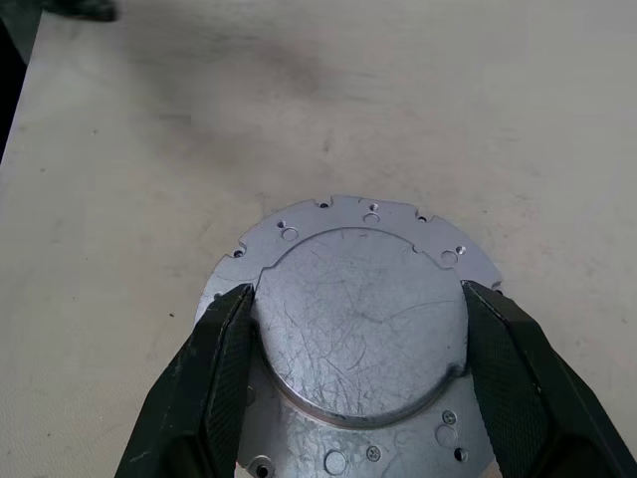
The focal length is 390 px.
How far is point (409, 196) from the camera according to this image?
0.559 ft

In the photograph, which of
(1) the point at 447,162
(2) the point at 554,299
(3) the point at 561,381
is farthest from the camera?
(1) the point at 447,162

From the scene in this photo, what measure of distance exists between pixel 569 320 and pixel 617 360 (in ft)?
0.06

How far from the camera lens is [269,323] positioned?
9.7cm

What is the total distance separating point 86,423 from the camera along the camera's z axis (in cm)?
11.8

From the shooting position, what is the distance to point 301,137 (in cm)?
19.2

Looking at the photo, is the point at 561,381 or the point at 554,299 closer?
the point at 561,381

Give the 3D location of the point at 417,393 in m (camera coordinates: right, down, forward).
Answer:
(0.023, 0.034, 0.086)

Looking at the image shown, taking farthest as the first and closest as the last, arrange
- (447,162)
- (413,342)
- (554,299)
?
(447,162), (554,299), (413,342)

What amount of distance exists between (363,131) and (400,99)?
0.109ft

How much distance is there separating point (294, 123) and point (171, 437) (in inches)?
6.47

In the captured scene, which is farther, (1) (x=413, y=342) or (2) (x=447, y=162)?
(2) (x=447, y=162)

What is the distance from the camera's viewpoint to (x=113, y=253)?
0.15 meters

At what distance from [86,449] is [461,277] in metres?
0.12

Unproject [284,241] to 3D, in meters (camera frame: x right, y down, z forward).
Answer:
(-0.008, 0.001, 0.112)

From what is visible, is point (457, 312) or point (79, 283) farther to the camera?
point (79, 283)

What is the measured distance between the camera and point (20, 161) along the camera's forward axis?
0.18m

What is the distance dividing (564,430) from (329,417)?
4.4 cm

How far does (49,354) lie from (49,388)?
0.01m

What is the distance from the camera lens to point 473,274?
0.11 meters

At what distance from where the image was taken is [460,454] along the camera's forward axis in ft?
0.27

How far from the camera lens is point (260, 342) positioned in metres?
0.09

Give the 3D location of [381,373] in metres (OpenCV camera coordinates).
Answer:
(0.015, 0.031, 0.088)
